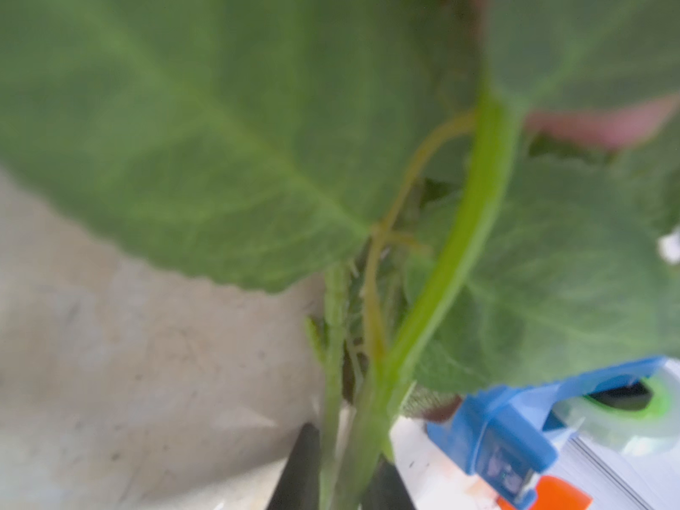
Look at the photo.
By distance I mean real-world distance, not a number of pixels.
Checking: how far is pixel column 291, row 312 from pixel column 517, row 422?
9.7 cm

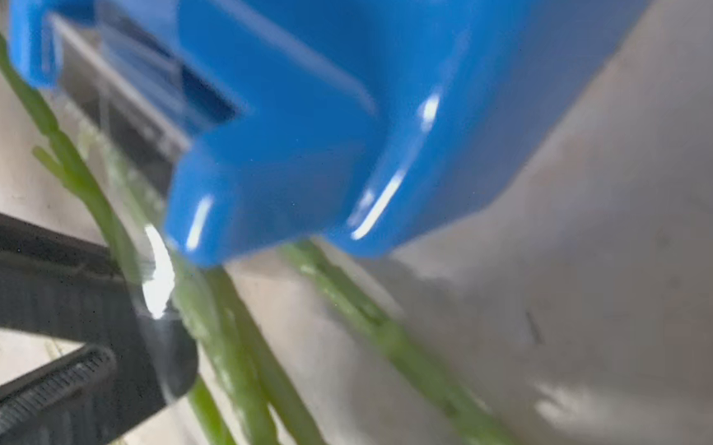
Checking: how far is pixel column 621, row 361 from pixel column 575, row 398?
0.8 cm

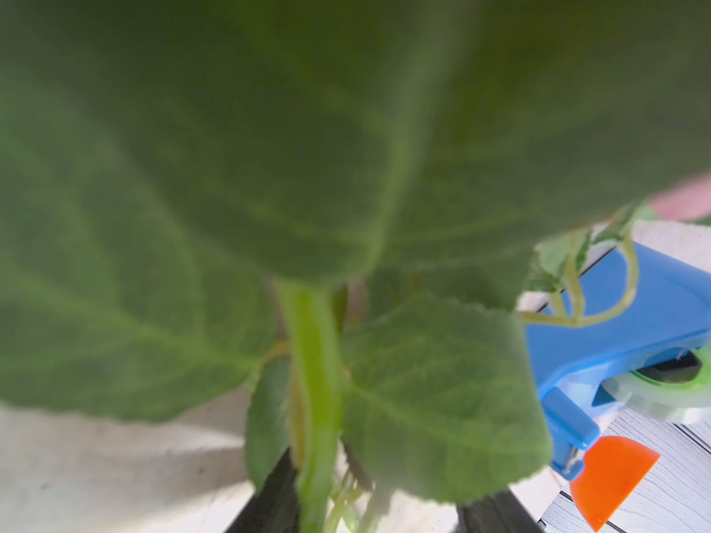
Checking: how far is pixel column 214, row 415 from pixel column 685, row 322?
18.1 cm

